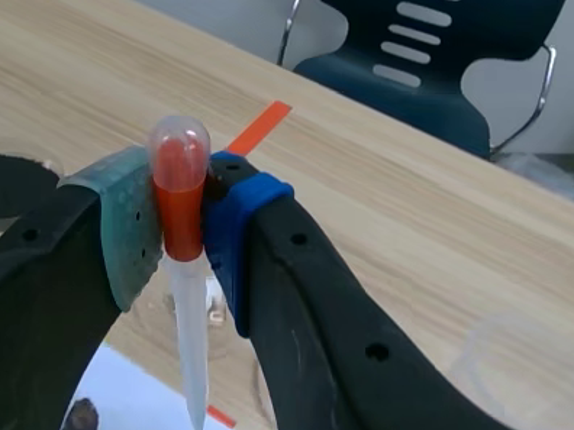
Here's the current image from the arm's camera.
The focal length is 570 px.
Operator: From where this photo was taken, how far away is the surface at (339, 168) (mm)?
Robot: Relative to the camera, the surface at (339, 168) sits at a depth of 541 mm.
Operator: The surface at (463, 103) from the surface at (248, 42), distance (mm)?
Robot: The Euclidean distance from the surface at (463, 103) to the surface at (248, 42) measures 503 mm.
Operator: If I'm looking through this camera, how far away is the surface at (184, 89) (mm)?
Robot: Looking through the camera, the surface at (184, 89) is about 567 mm away.
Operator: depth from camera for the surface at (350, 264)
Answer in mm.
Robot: The depth at the surface at (350, 264) is 462 mm.
